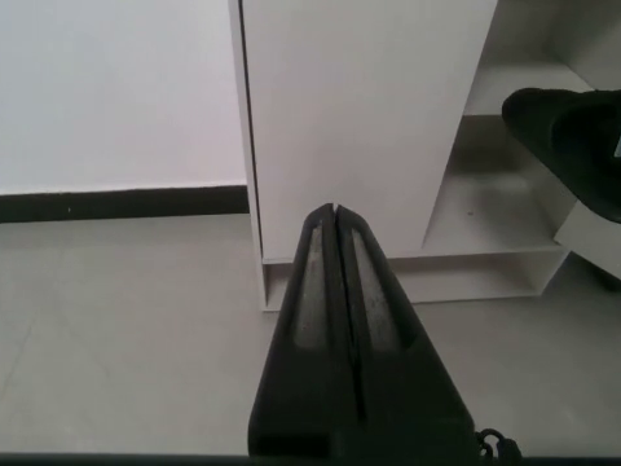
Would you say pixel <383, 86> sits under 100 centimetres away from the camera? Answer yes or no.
Yes
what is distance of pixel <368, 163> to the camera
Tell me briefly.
52.6 centimetres from the camera.
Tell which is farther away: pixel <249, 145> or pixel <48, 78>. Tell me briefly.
Pixel <48, 78>, I'd say.
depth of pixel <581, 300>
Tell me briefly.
It's 80.0 centimetres away.
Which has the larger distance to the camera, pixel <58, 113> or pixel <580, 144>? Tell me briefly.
Pixel <58, 113>.
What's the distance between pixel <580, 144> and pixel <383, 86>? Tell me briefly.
19.9 centimetres or so.
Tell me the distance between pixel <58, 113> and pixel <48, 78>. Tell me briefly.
6.0 centimetres or so.
